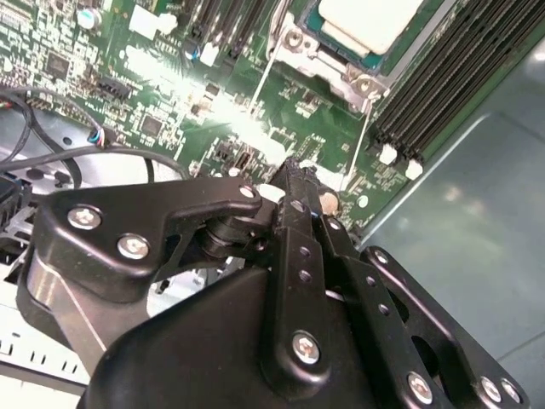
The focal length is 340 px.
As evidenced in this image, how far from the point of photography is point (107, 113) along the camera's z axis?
8.01 inches

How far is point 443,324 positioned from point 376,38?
0.457ft

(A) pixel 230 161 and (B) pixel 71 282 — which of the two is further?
(A) pixel 230 161

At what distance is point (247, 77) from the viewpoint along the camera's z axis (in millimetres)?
190

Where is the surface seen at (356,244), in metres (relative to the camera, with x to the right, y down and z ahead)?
(0.061, 0.030, 0.241)

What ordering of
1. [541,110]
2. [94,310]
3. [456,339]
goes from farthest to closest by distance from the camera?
[541,110]
[456,339]
[94,310]

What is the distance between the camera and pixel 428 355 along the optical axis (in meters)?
0.10

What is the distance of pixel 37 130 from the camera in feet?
0.67

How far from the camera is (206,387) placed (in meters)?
0.05

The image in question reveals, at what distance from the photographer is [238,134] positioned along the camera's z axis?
0.688ft

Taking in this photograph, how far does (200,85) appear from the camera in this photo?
0.635 feet

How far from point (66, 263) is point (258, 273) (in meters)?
0.04

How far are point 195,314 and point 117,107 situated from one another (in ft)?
0.58

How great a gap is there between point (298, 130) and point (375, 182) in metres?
0.07

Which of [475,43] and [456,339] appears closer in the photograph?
[456,339]

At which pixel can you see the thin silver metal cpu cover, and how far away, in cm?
[334, 60], 18.0 cm

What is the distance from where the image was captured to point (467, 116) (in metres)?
0.20

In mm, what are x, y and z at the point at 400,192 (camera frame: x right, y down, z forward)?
(88, -7, 230)
